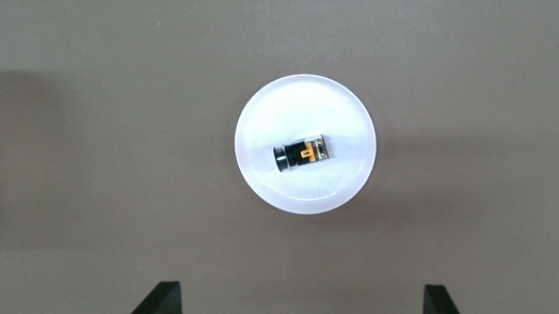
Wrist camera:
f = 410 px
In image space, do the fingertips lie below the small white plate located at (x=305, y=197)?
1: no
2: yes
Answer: 2
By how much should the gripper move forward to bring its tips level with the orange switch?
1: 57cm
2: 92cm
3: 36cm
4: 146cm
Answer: 3
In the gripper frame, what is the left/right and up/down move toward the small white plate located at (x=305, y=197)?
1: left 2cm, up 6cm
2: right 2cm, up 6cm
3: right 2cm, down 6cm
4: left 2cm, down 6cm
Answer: 4
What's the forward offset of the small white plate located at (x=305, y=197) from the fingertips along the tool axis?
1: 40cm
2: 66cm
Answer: 1
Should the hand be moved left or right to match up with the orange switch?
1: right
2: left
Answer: 2
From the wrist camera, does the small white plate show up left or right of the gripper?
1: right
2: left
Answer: 2
